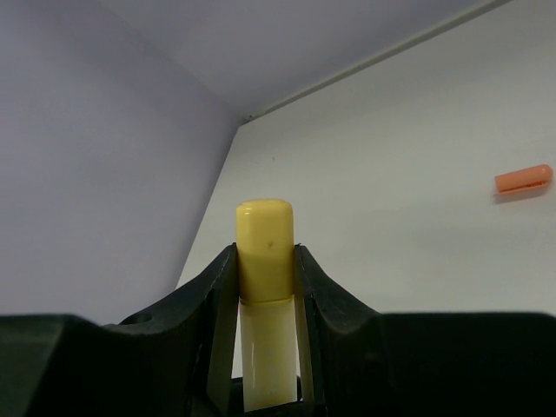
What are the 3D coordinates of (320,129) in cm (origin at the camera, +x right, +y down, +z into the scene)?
(6.7, -13.4, 56.7)

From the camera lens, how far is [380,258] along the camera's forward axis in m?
0.371

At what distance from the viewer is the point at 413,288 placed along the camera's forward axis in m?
0.329

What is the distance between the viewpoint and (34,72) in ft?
1.844

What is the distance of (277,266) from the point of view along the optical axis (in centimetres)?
13.6

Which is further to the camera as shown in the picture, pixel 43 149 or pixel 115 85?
pixel 115 85

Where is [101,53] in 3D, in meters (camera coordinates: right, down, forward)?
(-0.332, -0.294, 0.633)

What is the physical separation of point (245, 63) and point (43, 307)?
574mm

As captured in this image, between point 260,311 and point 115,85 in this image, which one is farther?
point 115,85

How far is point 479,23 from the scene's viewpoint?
0.427 metres

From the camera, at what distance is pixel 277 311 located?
0.140 metres

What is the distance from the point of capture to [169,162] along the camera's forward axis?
71.1 cm

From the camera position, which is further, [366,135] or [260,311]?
[366,135]

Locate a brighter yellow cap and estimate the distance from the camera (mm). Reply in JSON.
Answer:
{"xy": [265, 248], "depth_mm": 136}

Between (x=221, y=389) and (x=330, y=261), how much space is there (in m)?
0.332

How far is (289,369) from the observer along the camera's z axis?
0.145 meters

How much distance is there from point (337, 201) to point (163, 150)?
41.4cm

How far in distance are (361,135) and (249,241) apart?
0.392m
